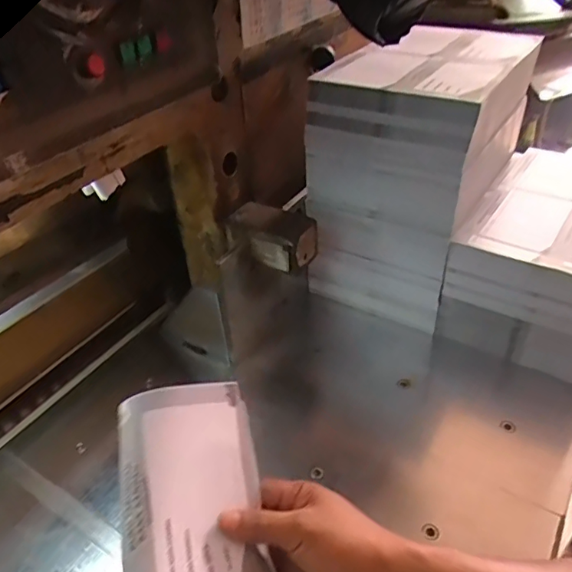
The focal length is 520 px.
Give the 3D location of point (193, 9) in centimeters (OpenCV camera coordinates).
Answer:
(-8.4, -25.1, 47.2)

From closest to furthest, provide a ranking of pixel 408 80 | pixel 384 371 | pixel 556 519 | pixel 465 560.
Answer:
1. pixel 465 560
2. pixel 556 519
3. pixel 408 80
4. pixel 384 371

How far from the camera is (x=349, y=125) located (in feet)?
2.19

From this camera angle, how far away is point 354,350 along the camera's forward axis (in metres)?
0.86

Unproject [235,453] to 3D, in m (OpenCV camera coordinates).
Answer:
(-0.039, 0.127, 0.392)

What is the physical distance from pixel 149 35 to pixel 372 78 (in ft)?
1.30

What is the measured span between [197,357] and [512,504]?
44.9cm

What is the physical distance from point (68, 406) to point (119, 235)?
0.770ft

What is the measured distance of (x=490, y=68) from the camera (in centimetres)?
67.7

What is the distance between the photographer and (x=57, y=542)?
21.52 inches

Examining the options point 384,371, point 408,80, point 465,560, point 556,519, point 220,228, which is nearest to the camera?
point 465,560

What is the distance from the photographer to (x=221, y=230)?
2.235 feet

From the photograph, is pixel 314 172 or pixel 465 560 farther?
pixel 314 172

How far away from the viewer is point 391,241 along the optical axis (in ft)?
2.34

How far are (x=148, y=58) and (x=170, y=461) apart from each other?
1.085ft

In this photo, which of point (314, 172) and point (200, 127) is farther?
point (314, 172)

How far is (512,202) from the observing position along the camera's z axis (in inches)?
32.16

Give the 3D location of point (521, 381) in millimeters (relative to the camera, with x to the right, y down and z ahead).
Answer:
(326, 133, 720)

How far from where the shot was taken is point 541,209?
2.617ft

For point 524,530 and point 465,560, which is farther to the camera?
point 524,530

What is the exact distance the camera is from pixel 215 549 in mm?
354

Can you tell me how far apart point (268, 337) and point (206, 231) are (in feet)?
0.71

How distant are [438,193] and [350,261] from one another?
18.1 centimetres
